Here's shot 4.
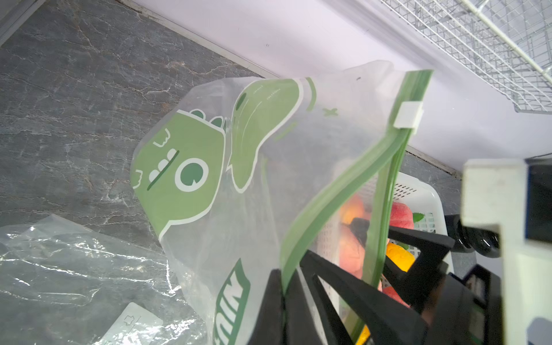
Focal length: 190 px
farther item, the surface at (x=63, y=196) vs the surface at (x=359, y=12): The surface at (x=359, y=12).
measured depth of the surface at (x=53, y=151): 270 millimeters.
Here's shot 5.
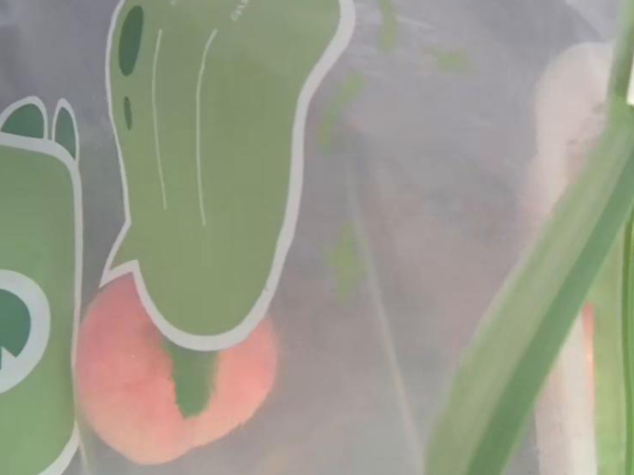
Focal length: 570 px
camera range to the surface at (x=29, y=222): 312 millimeters.
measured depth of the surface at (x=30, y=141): 324 millimeters.
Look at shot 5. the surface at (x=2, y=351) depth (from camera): 293 millimeters.
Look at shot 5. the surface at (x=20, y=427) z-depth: 287 millimeters.
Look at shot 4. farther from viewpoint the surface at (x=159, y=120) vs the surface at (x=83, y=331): The surface at (x=159, y=120).
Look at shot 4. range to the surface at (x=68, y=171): 271 millimeters.
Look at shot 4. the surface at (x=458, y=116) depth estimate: 475 millimeters.
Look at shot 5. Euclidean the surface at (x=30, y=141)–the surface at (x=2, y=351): 99 millimeters.
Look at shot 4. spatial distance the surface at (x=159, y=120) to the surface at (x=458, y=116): 667 millimeters.
